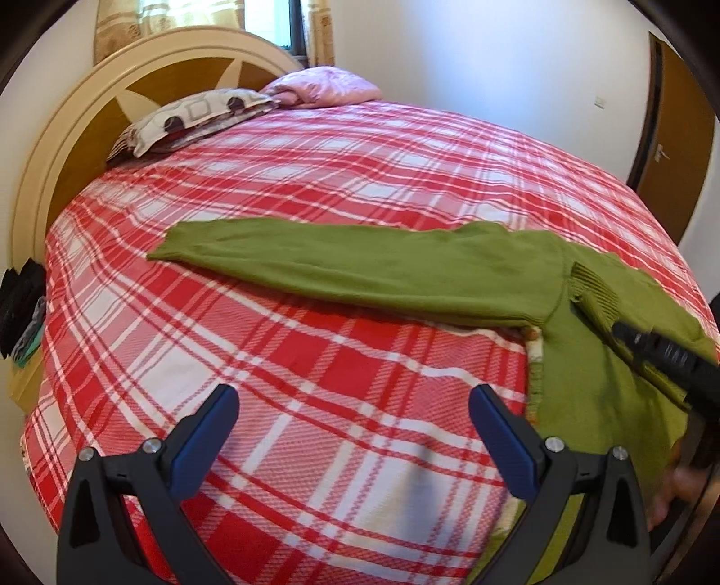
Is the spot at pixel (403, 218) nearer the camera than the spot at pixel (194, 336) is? no
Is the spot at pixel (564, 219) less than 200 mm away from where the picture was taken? no
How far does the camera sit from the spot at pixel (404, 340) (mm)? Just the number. 188
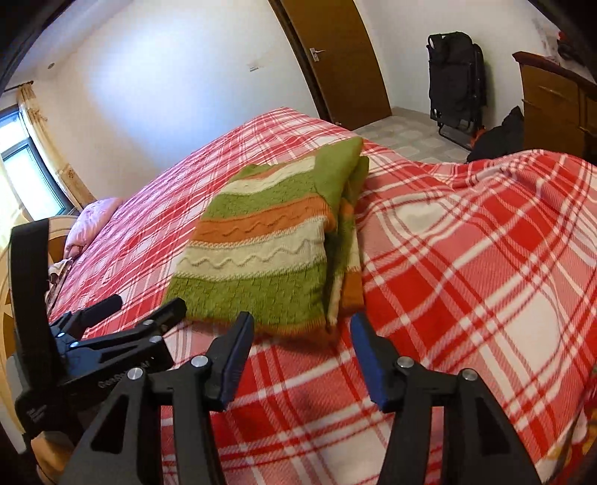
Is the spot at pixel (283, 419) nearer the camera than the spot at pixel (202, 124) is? yes
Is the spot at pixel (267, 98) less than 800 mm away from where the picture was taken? no
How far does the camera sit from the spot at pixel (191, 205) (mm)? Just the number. 503
